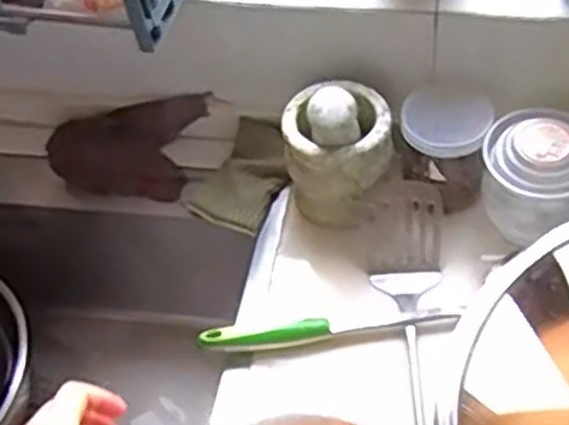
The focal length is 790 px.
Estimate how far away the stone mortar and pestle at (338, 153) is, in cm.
75.1
